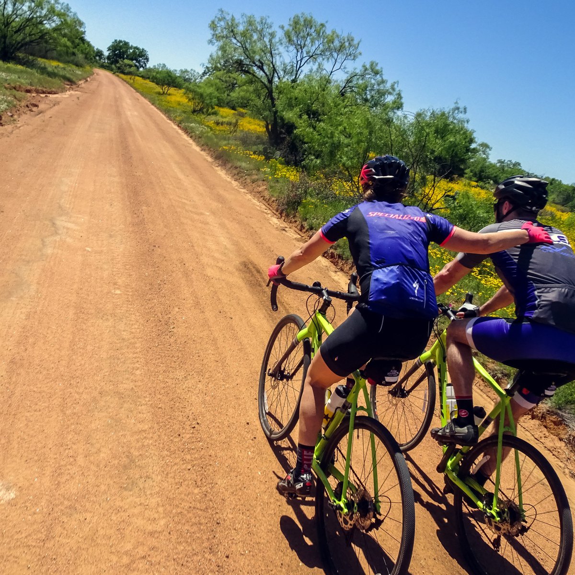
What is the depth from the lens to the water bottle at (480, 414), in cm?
284.4
